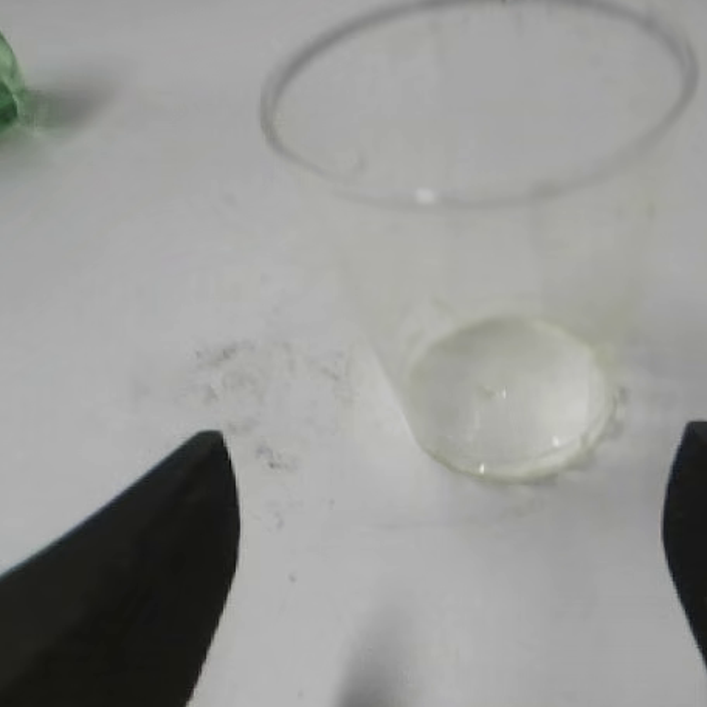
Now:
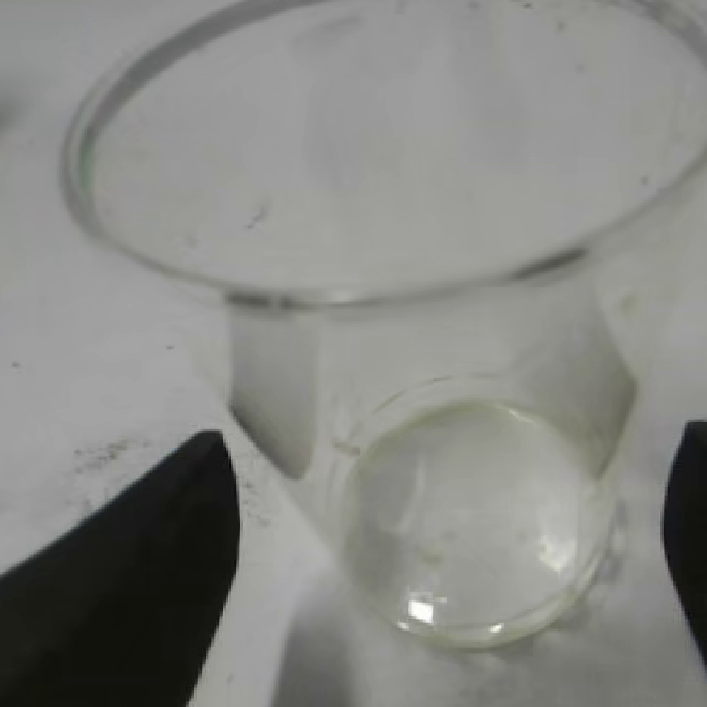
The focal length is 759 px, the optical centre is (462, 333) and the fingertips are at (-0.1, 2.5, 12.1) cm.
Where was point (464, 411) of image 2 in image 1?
[503, 322]
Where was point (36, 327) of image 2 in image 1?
[152, 261]
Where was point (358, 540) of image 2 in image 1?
[423, 408]
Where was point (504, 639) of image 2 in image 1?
[534, 475]
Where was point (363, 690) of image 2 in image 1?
[430, 507]
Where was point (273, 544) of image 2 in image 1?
[357, 415]
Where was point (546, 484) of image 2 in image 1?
[563, 369]
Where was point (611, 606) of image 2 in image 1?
[614, 456]
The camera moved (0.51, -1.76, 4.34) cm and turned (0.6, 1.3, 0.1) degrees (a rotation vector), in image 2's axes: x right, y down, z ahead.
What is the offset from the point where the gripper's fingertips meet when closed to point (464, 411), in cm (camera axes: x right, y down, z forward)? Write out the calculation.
In image 1: (503, 322)
Lens distortion: small
Corrected for the turn = (503, 322) rotated by (-0.6, -1.3, -0.1) degrees = (486, 330)
Disparity in y = 330 − 411 = -81 px
Pixels from centre = 330 − 333 = -3 px
Depth = (focal length × move down − pixels from centre × move ahead) ÷ disparity = (759 × (-1.76) − (-3) × 4.34) ÷ (-81) = (-1335.84 − (-13.02)) ÷ (-81) = -1322.82 ÷ (-81) = 16.3 cm
Right of the camera = (x − centre x) × depth ÷ focal length = (464 − 462) × 16.3 ÷ 759 = 0.0 cm
Down from the camera = (y − centre y) × depth ÷ focal length = (411 − 333) × 16.3 ÷ 759 = 1.7 cm
From the fingertips = (right, down, depth) − fingertips = (0.0, 1.7, 16.3) − (-0.1, 2.5, 12.1) = (0.1, -0.8, 4.2) cm
If I closed now, would that point be between the fingertips? no
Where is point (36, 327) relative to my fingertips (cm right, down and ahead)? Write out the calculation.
In image 1: (152, 261)
Lens distortion: small
Corrected for the turn = (152, 261) rotated by (-0.6, -1.3, -0.1) degrees = (132, 269)
Disparity in x = 132 − 36 = 96 px
Pixels from centre = 132 − 462 = -330 px
Depth = (focal length × move right − pixels from centre × move ahead) ÷ disparity = (759 × 0.51 − (-330) × 4.34) ÷ 96 = (387.09 − (-1432.2)) ÷ 96 = 1819.29 ÷ 96 = 19.0 cm
Right of the camera = (x − centre x) × depth ÷ focal length = (36 − 462) × 19.0 ÷ 759 = -10.7 cm
Down from the camera = (y − centre y) × depth ÷ focal length = (327 − 333) × 19.0 ÷ 759 = -0.2 cm
From the fingertips = (right, down, depth) − fingertips = (-10.7, -0.2, 19.0) − (-0.1, 2.5, 12.1) = (-10.6, -2.7, 6.9) cm
If I closed now, would that point be between the fingertips? no
